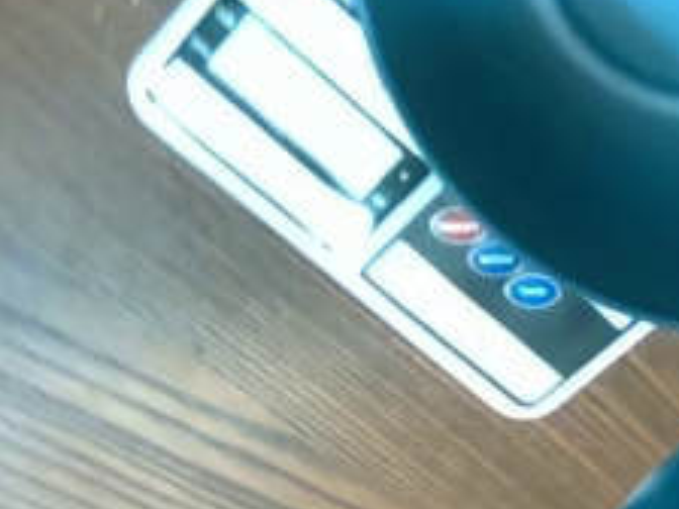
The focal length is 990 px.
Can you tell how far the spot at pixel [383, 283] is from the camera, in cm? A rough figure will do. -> The depth is 29 cm.
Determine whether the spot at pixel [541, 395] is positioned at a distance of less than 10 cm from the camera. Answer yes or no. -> No.
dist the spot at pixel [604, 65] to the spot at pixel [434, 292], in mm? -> 84 mm or so.
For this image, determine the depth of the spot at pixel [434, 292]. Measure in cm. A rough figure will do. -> Approximately 29 cm.
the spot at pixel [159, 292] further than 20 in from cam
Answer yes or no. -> No.
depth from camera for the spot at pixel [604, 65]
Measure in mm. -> Roughly 240 mm from the viewpoint.
